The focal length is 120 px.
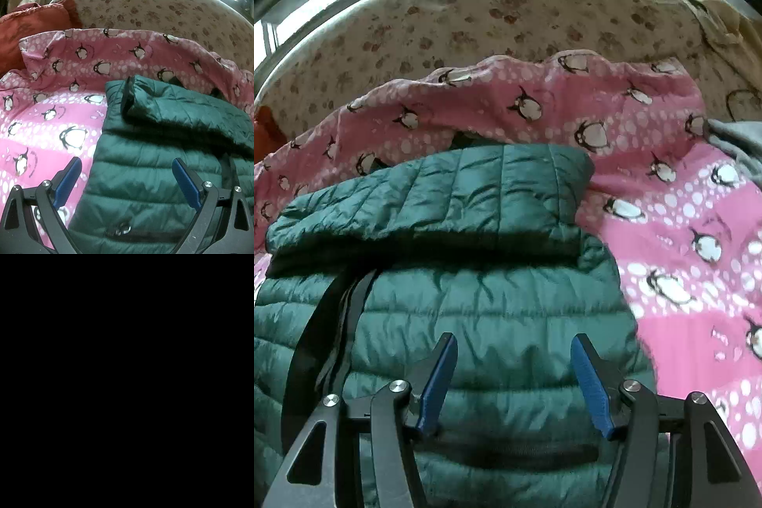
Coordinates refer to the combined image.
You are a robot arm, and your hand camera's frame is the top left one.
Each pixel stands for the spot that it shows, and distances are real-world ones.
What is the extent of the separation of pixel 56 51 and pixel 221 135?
49.2 centimetres

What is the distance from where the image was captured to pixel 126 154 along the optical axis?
153 mm

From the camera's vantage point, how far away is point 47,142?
0.594 feet

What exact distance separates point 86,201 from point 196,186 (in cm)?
11.3

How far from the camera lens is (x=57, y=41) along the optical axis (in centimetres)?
26.6

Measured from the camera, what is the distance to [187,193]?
7.3 cm

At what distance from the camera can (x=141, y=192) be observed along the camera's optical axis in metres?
0.121

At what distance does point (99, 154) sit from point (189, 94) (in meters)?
0.222

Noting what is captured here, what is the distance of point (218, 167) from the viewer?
14.9cm

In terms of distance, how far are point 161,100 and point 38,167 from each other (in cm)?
23.6

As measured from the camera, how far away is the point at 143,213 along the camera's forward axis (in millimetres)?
109

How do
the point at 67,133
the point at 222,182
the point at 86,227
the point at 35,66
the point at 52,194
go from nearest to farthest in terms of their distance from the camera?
1. the point at 52,194
2. the point at 86,227
3. the point at 222,182
4. the point at 67,133
5. the point at 35,66

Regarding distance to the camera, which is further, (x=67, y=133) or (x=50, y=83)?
(x=50, y=83)

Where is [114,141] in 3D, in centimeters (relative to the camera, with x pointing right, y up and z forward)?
(-1.7, -2.0, 16.8)

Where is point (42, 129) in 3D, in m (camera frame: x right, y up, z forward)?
(-0.174, -0.006, 0.205)

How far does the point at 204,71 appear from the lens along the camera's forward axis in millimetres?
287

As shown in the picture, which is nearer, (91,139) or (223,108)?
(91,139)
